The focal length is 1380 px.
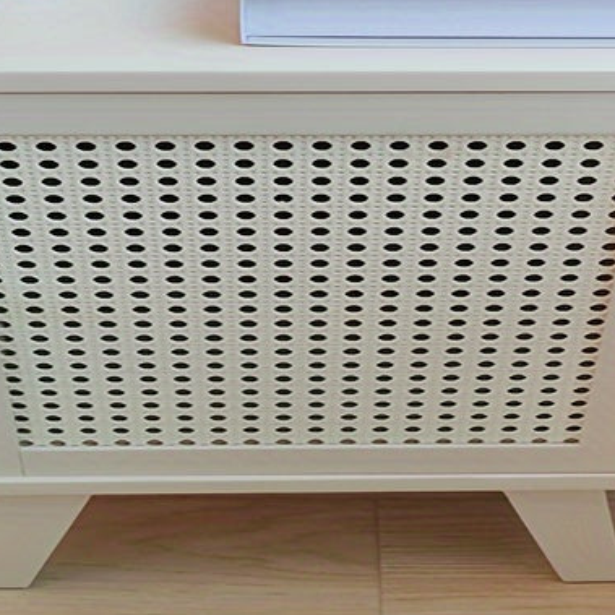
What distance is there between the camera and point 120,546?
1103mm

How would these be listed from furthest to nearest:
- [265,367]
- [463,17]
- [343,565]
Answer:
[343,565], [265,367], [463,17]

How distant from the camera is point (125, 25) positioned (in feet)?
2.60

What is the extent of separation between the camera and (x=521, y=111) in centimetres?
77

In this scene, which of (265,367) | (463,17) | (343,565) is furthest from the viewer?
(343,565)

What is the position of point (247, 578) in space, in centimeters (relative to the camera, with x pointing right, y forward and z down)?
(-4, 108, 20)

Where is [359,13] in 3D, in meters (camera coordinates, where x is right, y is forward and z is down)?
(0.03, 0.76, -0.17)

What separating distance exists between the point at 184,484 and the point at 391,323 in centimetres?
21

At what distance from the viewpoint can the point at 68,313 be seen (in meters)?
0.89

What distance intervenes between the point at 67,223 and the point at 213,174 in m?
0.10

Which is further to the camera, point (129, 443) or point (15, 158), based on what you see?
point (129, 443)

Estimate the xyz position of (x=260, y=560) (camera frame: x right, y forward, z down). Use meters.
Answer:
(-0.04, 1.09, 0.19)

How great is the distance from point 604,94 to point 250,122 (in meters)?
0.20

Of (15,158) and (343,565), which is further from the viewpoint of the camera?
(343,565)

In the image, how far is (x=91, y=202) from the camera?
82cm

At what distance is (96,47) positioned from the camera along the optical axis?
30.3 inches

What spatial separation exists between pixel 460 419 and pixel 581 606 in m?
0.20

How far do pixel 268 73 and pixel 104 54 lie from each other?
0.09 metres

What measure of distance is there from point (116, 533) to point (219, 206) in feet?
1.26

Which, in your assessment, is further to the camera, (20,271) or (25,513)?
(25,513)

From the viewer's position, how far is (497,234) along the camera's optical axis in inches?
33.1

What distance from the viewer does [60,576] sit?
1083 mm

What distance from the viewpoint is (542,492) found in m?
1.02
